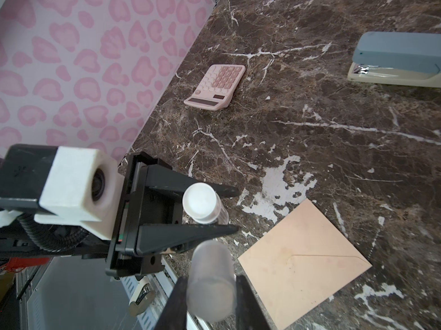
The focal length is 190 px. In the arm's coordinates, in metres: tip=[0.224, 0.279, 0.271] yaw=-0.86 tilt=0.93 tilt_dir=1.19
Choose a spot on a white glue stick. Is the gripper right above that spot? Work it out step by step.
White glue stick: at (200, 201)
Where the gripper would land: (207, 270)
Error right in the image ≈ -0.017 m
Error up in the image ≈ 0.036 m
Image right, in the arm's axes = (cos(yaw), sin(yaw)) = (cos(-0.86), sin(-0.86)) = (0.652, -0.758)
Image up, in the arm's axes = (-sin(yaw), cos(yaw)) = (0.758, 0.652)
Move = error right × image right + error up × image up = -0.017 × (0.652, -0.758) + 0.036 × (0.758, 0.652) = (0.016, 0.036) m
Target = tip + move = (0.224, 0.279) + (0.016, 0.036) = (0.240, 0.315) m
Length of the move = √(0.016² + 0.036²) = 0.039 m
Lined up (within 0.02 m)? 0.039 ≥ 0.02, so no
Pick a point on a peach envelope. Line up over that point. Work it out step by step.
Peach envelope: at (304, 261)
Where the gripper would land: (207, 270)
Error right in the image ≈ 0.011 m
Error up in the image ≈ -0.027 m, ignoring height (the point only appears above the landing spot because of the viewpoint)
Image right, in the arm's axes = (cos(yaw), sin(yaw)) = (cos(-0.86), sin(-0.86)) = (0.652, -0.758)
Image up, in the arm's axes = (-sin(yaw), cos(yaw)) = (0.758, 0.652)
Move = error right × image right + error up × image up = 0.011 × (0.652, -0.758) + (-0.027) × (0.758, 0.652) = (-0.013, -0.026) m
Target = tip + move = (0.224, 0.279) + (-0.013, -0.026) = (0.211, 0.253) m
Length of the move = √((-0.013)² + (-0.026)²) = 0.029 m
Lined up before the move (within 0.02 m)? 0.029 ≥ 0.02, so no
